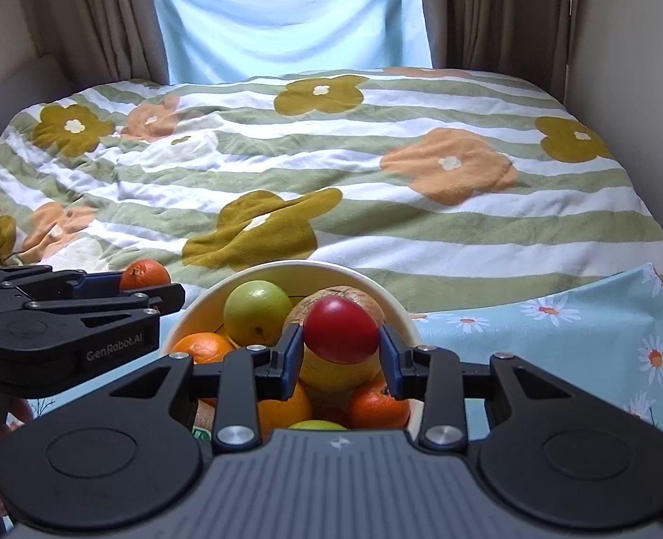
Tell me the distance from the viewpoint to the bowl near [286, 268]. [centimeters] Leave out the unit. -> 29.7
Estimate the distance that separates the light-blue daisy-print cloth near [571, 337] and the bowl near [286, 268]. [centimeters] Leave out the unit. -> 25.8
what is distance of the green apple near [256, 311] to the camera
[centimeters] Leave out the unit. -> 25.2
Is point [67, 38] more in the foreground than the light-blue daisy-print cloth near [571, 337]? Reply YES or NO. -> NO
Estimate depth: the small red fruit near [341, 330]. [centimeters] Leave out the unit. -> 13.8
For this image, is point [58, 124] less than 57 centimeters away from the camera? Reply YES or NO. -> NO
